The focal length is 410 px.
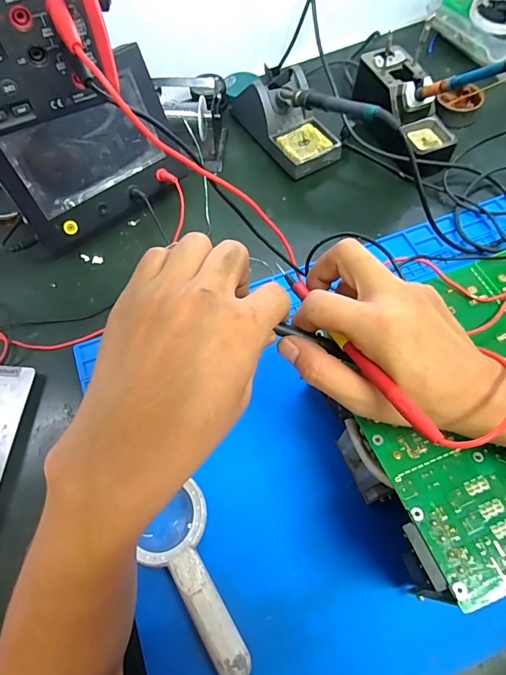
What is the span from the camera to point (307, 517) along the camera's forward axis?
379mm

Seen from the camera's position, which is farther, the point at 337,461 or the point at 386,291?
the point at 337,461

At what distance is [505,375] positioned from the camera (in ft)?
0.810

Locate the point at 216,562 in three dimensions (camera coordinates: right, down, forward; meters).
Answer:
(-0.032, 0.196, 0.357)

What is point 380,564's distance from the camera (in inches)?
14.16

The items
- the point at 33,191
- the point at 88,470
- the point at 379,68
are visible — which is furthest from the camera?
the point at 379,68

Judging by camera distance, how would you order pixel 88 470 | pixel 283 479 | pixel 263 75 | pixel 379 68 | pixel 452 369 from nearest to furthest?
pixel 88 470, pixel 452 369, pixel 283 479, pixel 379 68, pixel 263 75

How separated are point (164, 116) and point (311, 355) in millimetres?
405

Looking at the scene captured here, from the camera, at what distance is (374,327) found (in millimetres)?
233

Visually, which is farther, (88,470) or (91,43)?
(91,43)

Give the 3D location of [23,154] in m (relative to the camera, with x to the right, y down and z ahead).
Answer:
(-0.241, -0.191, 0.432)

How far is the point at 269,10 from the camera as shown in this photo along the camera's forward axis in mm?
675

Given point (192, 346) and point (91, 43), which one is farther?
point (91, 43)

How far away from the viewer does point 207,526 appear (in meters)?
0.372

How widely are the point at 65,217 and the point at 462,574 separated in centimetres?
50.5

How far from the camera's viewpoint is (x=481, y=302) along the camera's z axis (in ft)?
1.121

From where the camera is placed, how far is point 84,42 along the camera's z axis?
240mm

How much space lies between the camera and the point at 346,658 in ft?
1.079

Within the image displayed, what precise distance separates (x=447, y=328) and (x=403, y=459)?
0.097 metres

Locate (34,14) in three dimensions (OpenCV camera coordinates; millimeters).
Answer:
(-115, -170, 218)

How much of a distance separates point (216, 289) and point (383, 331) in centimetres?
9.7

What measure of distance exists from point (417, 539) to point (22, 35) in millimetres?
373

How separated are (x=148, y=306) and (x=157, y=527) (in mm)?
245
